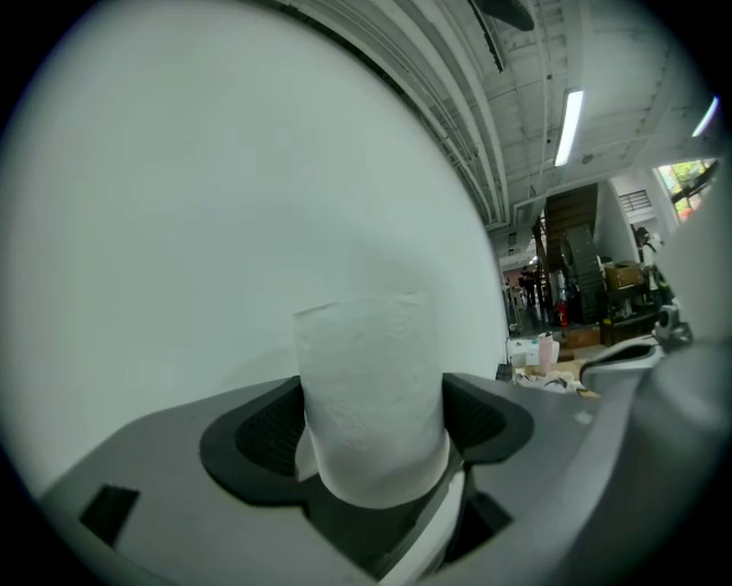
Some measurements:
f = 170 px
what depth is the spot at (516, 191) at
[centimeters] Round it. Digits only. 211
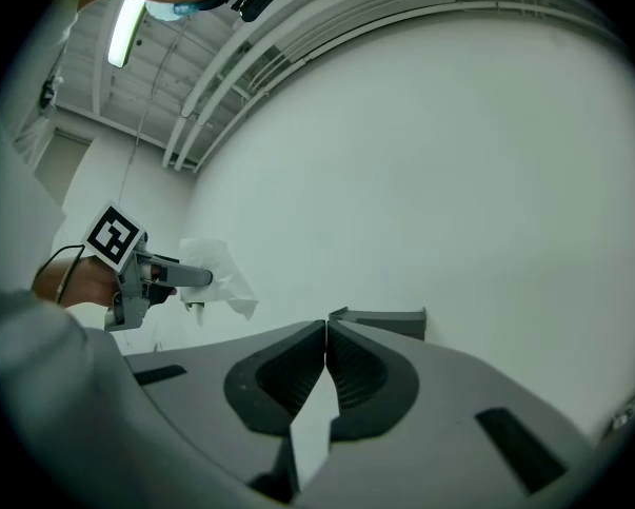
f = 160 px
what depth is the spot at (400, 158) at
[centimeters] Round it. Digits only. 32
